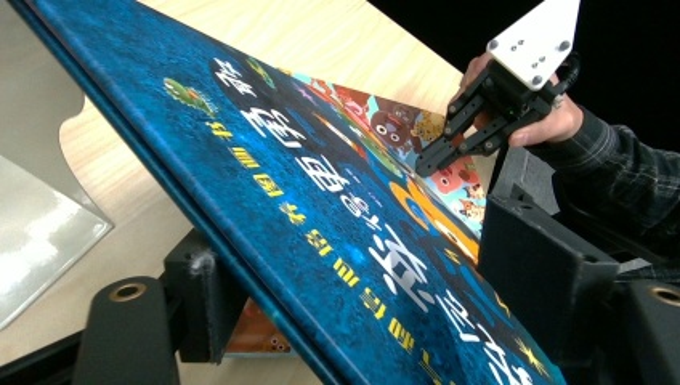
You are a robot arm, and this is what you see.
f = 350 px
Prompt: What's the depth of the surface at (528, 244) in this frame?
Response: 82 millimeters

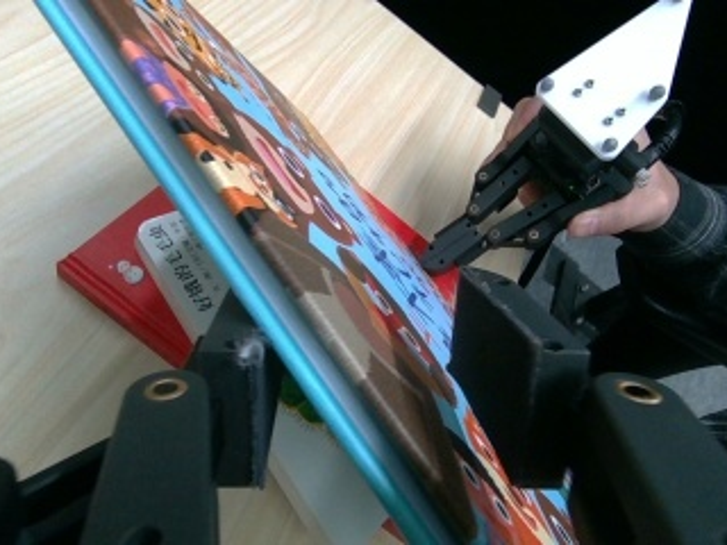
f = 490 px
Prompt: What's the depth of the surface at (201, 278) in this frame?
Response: 229 millimeters

